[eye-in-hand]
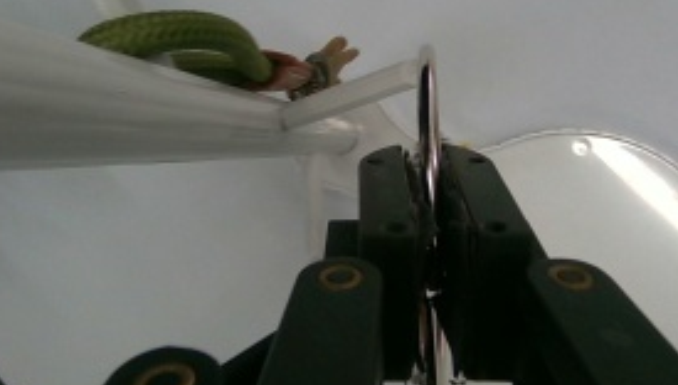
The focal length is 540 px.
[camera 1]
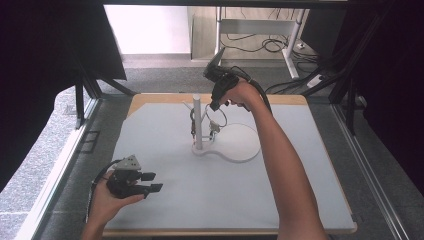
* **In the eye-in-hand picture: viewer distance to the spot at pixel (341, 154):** 0.285 m
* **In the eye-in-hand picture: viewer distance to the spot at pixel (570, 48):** 0.265 m
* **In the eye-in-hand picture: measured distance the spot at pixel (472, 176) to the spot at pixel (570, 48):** 0.206 m
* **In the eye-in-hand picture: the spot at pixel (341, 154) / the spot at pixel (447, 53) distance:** 0.078 m
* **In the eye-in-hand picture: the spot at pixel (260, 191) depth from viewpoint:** 0.311 m
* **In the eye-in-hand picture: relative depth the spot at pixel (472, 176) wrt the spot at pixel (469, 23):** -0.179 m
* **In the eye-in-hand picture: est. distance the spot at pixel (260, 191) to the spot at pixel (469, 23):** 0.149 m
